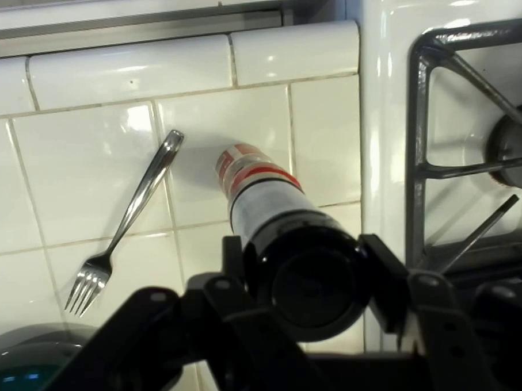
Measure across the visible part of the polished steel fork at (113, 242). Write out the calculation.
True span ~ 18.4 cm
Endpoints: (70, 312), (182, 133)
Apparent span = sqrt((182 - 70)**2 + (312 - 133)**2) = 211 px
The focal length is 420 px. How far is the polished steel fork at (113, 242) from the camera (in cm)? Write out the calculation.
Depth = focal length * true span / apparent span = 420 * 18.4 / 211 = 36.6 cm
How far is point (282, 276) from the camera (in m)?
0.149
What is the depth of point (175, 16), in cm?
37.6
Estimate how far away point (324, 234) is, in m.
0.150
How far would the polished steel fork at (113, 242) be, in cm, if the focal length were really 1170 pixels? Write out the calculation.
Depth = focal length * true span / apparent span = 1170 * 18.4 / 211 = 102.0 cm
